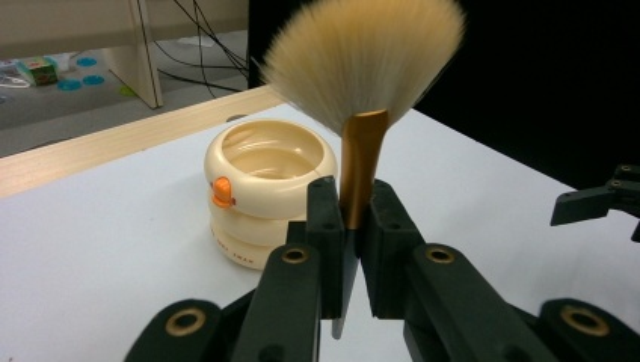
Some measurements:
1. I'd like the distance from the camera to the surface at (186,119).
48 cm
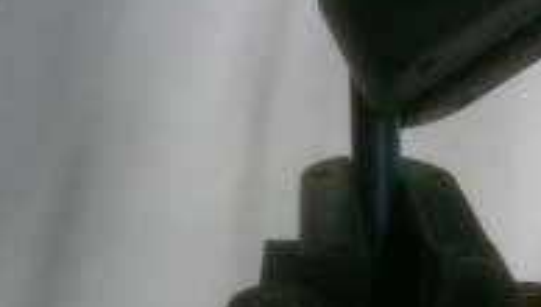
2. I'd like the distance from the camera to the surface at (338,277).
7 cm
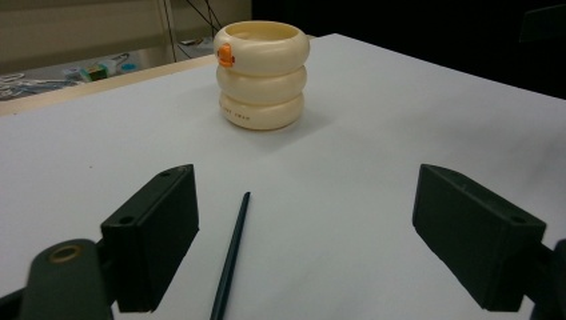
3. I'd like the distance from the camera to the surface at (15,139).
29 cm
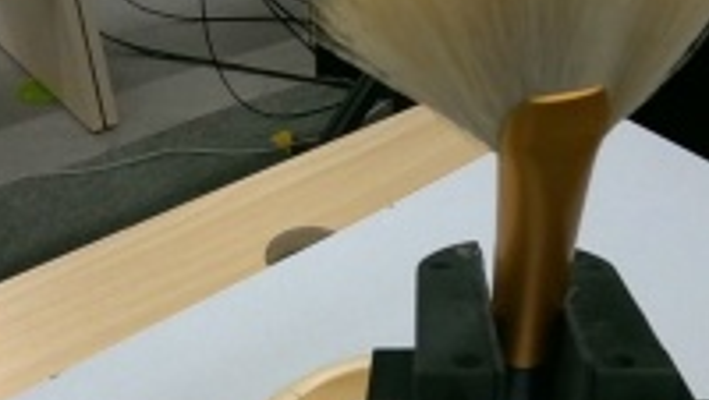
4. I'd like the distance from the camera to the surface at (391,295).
40 cm
